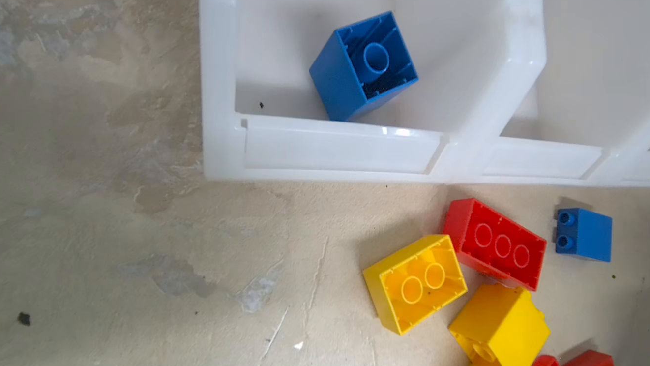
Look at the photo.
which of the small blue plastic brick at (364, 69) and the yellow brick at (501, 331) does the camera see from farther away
The yellow brick.

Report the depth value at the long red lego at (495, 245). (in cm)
Approximately 19.6cm.

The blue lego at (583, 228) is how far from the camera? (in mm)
Approximately 235mm.

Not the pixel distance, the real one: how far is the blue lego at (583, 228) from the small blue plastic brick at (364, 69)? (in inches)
Approximately 7.8in.

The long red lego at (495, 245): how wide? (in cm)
Approximately 3.5cm.

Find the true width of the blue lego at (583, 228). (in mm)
Approximately 42mm.

